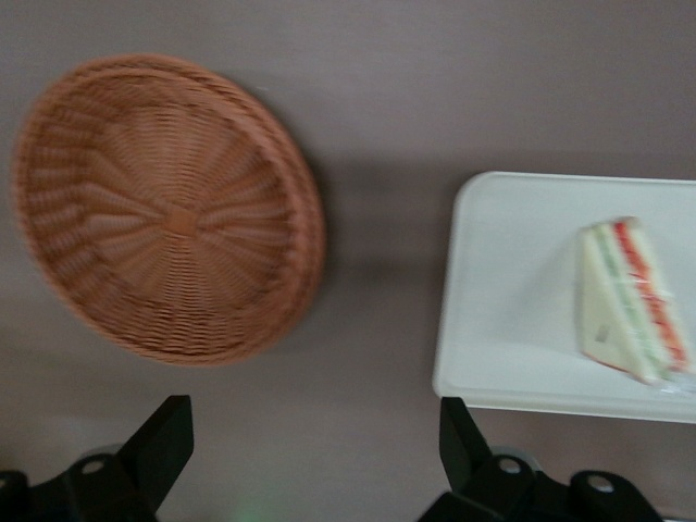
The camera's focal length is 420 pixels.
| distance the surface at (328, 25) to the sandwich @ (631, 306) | 36 cm |
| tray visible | yes |
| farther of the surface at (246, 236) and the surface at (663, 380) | the surface at (246, 236) |
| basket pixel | (164, 208) |
